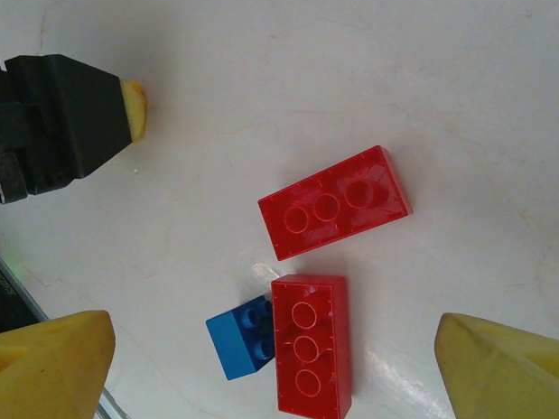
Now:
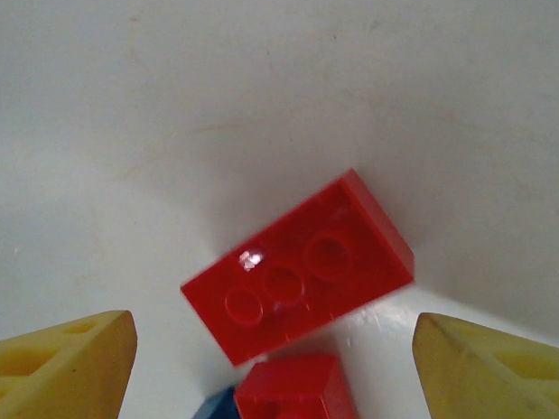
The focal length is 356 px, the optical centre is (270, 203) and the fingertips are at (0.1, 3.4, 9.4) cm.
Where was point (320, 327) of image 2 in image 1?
[342, 239]
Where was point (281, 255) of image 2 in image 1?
[330, 188]
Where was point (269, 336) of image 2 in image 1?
[307, 242]
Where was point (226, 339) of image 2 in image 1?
[278, 240]
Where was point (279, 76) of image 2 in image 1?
[356, 87]
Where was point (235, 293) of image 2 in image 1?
[292, 211]
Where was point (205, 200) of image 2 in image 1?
[285, 156]
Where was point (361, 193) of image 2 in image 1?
[389, 160]
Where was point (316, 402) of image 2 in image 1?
[327, 291]
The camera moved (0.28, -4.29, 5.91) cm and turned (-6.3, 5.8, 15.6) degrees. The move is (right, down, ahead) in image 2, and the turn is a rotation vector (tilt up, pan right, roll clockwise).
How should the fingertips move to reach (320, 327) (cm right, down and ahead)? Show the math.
Match in image 1: (342, 239)
Lens distortion: small
Without the rotation = (342, 239) rotated by (6.3, -5.8, -15.6) degrees = (307, 184)
Disparity in y = 184 - 327 = -143 px
Pixels from centre = 184 - 203 = -19 px
Depth = (focal length * move down - pixels from centre * move ahead) / disparity = (356 * (-4.29) - (-19) * 5.91) / (-143) = (-1527.24 - (-112.29)) / (-143) = -1414.95 / (-143) = 9.9 cm
Right of the camera = (x - centre x) * depth / focal length = (320 - 270) * 9.9 / 356 = 1.4 cm
Down from the camera = (y - centre y) * depth / focal length = (327 - 203) * 9.9 / 356 = 3.4 cm
From the fingertips = (right, down, depth) - fingertips = (1.4, 3.4, 9.9) - (0.1, 3.4, 9.4) = (1.3, 0.0, 0.5) cm
Is that point where the fingertips would close? yes
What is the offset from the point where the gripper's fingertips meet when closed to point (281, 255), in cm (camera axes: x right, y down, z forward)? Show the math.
Match in image 1: (330, 188)
Lens distortion: small
Without the rotation = (330, 188) rotated by (6.3, -5.8, -15.6) degrees = (283, 138)
Disparity in y = 138 - 255 = -117 px
Pixels from centre = 138 - 203 = -65 px
Depth = (focal length * move down - pixels from centre * move ahead) / disparity = (356 * (-4.29) - (-65) * 5.91) / (-117) = (-1527.24 - (-384.15)) / (-117) = -1143.09 / (-117) = 9.8 cm
Right of the camera = (x - centre x) * depth / focal length = (281 - 270) * 9.8 / 356 = 0.3 cm
Down from the camera = (y - centre y) * depth / focal length = (255 - 203) * 9.8 / 356 = 1.4 cm
From the fingertips = (right, down, depth) - fingertips = (0.3, 1.4, 9.8) - (0.1, 3.4, 9.4) = (0.2, -2.0, 0.4) cm
Is that point where the fingertips would close? maybe
